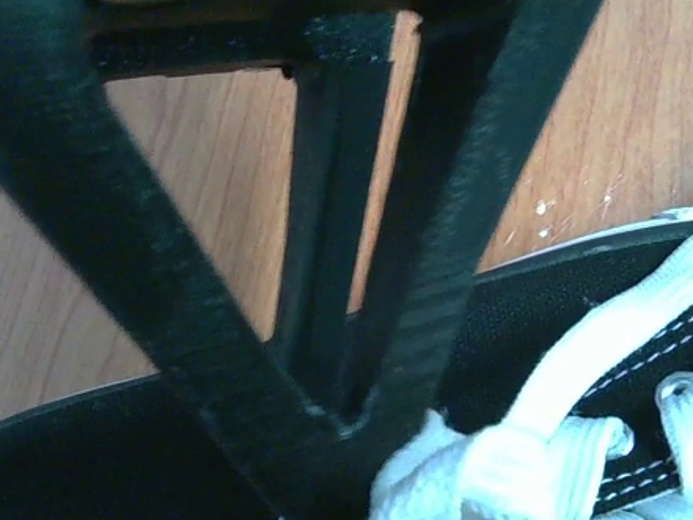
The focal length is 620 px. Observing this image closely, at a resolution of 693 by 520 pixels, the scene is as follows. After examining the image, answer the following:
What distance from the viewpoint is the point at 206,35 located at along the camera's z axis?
0.266 feet

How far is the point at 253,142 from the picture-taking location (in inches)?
6.91

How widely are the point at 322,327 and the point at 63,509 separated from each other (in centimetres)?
7.7

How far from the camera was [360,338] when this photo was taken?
0.074m

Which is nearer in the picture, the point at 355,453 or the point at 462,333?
the point at 355,453

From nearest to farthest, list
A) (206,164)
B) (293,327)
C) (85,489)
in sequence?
(293,327) < (85,489) < (206,164)

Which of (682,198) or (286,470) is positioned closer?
(286,470)

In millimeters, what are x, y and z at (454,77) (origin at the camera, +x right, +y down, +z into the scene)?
(11, -18, 62)

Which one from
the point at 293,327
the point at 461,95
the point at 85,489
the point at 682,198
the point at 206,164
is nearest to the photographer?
the point at 461,95

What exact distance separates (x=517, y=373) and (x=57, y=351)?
12.1 cm

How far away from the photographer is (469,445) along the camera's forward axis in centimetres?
7.7

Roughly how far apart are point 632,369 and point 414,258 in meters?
0.065

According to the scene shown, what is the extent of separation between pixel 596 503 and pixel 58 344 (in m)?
0.140

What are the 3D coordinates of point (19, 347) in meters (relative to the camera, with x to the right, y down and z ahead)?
(-0.088, 0.024, 0.169)

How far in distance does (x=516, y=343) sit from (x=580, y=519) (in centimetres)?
3.8

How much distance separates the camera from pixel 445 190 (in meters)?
0.063

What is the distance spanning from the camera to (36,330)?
0.170 metres

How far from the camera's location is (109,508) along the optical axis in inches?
4.71

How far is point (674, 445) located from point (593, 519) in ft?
0.063

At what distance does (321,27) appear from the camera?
3.13 inches

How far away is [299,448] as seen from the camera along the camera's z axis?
0.235 ft

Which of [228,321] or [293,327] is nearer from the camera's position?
[228,321]

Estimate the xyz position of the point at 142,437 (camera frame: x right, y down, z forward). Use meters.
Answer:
(-0.042, 0.036, 0.125)
